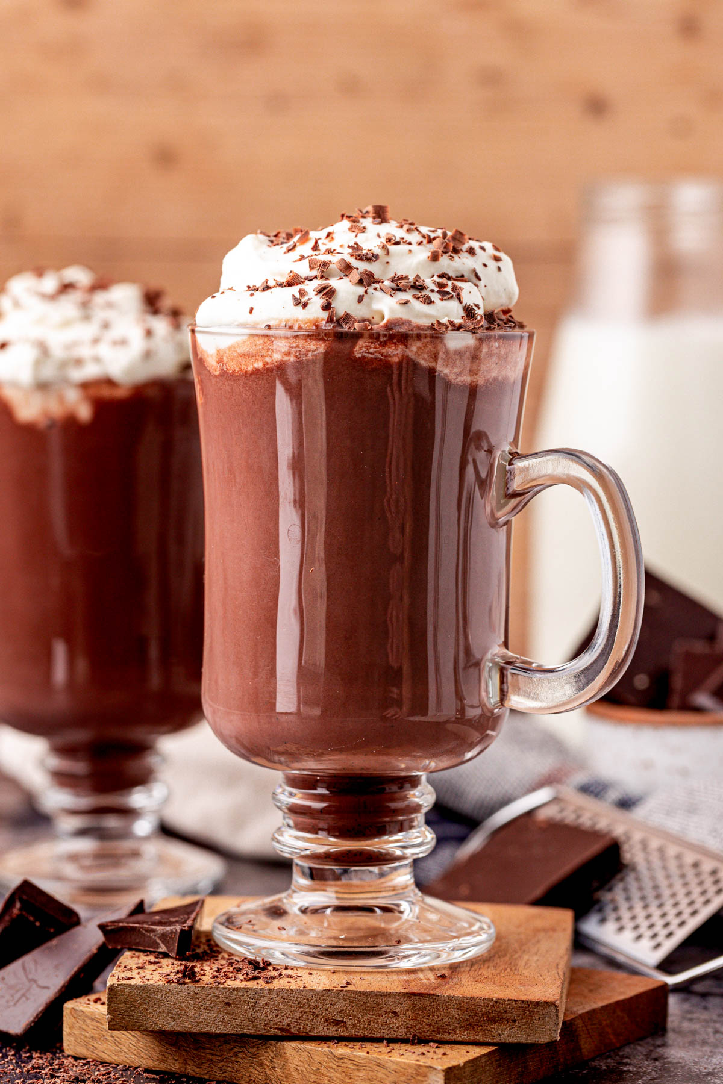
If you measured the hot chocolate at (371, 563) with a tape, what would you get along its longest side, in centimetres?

17.3 cm

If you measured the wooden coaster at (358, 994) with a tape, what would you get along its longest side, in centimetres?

10.1 cm

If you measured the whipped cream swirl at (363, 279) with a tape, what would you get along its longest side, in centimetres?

6.6 cm

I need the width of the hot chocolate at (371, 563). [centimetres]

9.8 cm

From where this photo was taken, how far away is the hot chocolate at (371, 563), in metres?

0.466 m

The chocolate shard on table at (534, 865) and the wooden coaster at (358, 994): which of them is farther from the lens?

The chocolate shard on table

